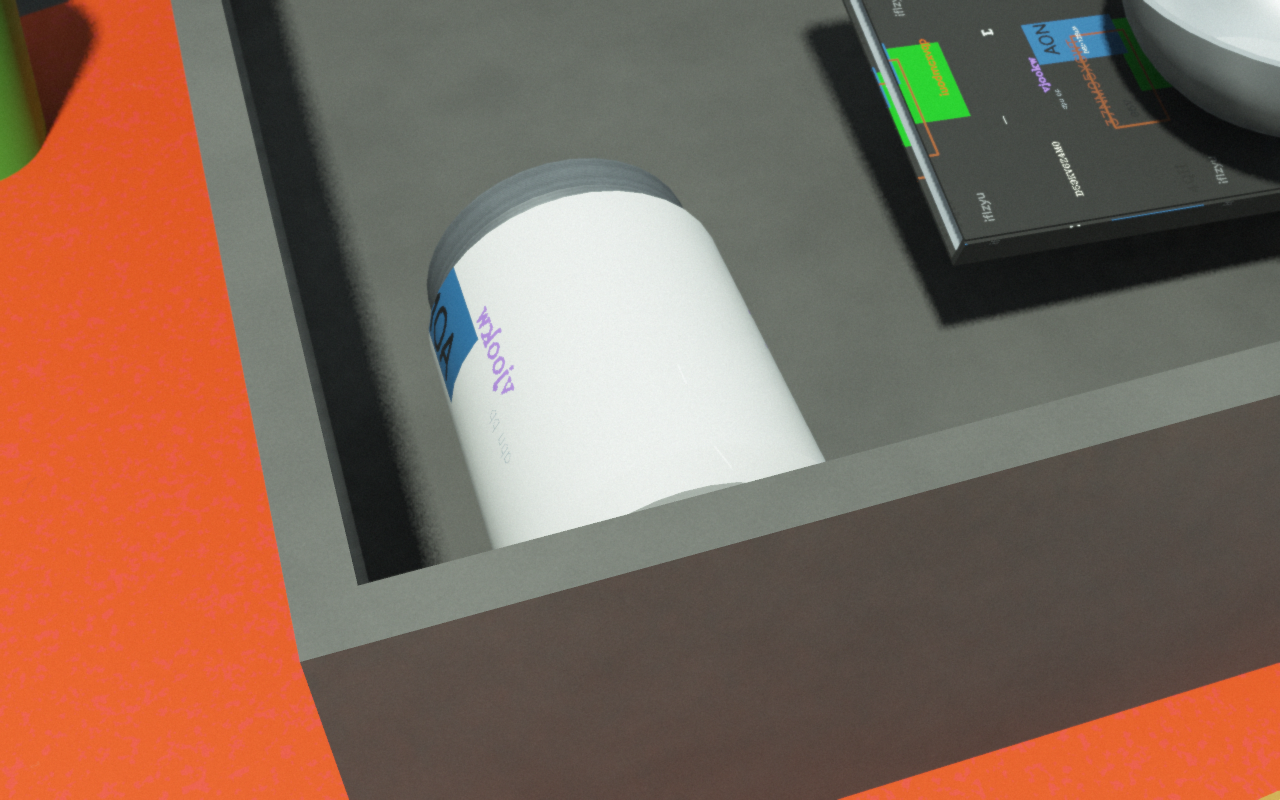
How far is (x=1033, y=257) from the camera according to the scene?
19.24 inches

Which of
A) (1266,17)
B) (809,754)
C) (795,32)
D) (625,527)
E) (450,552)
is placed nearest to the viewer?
(625,527)

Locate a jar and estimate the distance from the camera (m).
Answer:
(599, 353), 0.353 m

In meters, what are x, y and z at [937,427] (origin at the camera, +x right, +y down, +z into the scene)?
(0.086, 0.008, 0.443)

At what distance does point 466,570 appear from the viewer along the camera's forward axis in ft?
0.892

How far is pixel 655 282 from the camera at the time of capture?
1.210 feet

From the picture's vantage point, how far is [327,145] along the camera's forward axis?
1.745 feet

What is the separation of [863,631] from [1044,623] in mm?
49

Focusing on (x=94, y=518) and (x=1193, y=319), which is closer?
(x=94, y=518)

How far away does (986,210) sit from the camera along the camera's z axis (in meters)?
0.411

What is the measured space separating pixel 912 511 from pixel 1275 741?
0.511ft

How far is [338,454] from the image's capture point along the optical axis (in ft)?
1.446

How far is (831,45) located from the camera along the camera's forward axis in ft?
1.850

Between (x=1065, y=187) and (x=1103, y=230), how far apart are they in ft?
0.053

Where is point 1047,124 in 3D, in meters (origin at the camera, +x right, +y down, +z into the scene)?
(0.114, -0.077, 0.428)

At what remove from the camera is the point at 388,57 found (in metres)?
0.564

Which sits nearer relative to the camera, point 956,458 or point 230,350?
point 956,458

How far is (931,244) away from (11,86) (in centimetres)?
30.9
